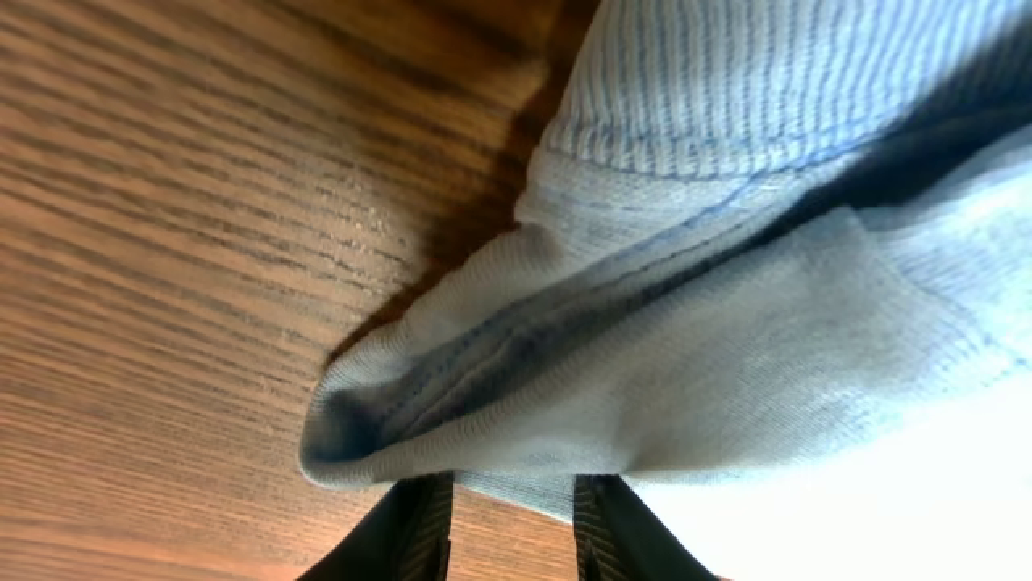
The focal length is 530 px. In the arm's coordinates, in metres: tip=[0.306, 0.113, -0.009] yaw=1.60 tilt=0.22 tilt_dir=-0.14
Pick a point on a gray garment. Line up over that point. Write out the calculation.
Gray garment: pixel (753, 349)
Where the gripper would land: (513, 476)
Offset right in the picture ~ 0.033 m
Offset up in the picture ~ 0.035 m
Picture right, in the arm's axes = (cos(yaw), sin(yaw)) = (cos(1.60), sin(1.60)) = (-0.029, 1.000)
Picture up, in the arm's axes = (-sin(yaw), cos(yaw)) = (-1.000, -0.029)
Move = offset right * picture right + offset up * picture up = 0.033 * (-0.029, 1.000) + 0.035 * (-1.000, -0.029) = (-0.036, 0.032) m
Target = tip + move = (0.306, 0.113) + (-0.036, 0.032) = (0.270, 0.145) m
Length of the move = sqrt((-0.036)**2 + 0.032**2) = 0.048 m
Already lined up (within 0.02 m)? 0.048 >= 0.02, so no
